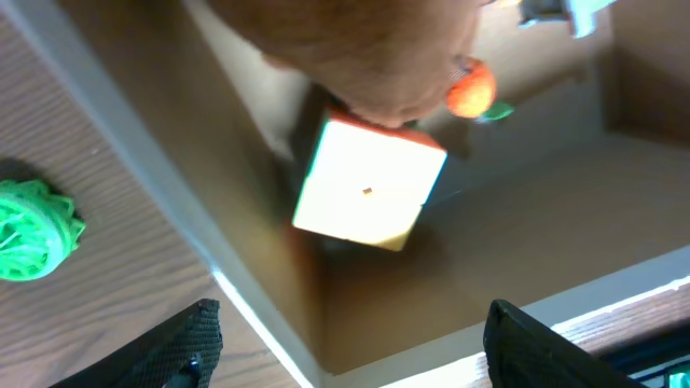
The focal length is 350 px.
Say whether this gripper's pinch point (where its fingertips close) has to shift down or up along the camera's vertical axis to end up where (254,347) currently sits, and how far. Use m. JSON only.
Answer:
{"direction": "down", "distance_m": 0.076}

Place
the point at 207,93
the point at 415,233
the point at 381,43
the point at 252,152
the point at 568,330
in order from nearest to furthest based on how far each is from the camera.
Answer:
the point at 381,43
the point at 207,93
the point at 252,152
the point at 415,233
the point at 568,330

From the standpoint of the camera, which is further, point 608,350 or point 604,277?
point 608,350

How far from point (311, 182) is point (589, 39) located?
15.6 cm

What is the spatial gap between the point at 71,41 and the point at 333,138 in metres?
0.081

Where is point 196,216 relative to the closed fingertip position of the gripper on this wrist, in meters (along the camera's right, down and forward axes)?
(-0.042, -0.027, 0.004)

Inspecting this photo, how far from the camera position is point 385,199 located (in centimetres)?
14.7

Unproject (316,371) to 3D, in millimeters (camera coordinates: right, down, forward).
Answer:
(-11, 66, 129)

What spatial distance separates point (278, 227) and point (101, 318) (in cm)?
16.6

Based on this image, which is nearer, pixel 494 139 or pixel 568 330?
pixel 494 139

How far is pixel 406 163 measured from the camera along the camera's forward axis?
0.140 metres

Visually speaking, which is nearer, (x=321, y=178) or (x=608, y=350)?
(x=321, y=178)

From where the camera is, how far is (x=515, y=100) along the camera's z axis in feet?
0.600

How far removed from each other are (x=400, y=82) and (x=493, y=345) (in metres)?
0.082

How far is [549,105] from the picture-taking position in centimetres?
18.5

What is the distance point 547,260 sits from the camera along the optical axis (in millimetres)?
136

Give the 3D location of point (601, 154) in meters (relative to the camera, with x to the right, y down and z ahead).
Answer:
(0.133, -0.021, 0.182)

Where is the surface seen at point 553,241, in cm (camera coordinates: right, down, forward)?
(8.5, 2.0, 14.3)

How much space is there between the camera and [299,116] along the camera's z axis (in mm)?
182

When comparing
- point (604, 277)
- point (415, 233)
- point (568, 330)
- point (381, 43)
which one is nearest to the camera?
point (381, 43)

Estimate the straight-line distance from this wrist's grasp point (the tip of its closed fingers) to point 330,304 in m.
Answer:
0.078

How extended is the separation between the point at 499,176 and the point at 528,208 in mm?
37

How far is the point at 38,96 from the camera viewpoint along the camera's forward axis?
17.0cm

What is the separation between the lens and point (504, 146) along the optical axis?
0.635ft

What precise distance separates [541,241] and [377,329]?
0.078 metres

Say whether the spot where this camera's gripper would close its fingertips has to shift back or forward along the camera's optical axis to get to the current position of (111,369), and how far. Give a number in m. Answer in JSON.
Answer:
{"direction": "back", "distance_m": 0.035}

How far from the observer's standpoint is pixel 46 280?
0.709 ft
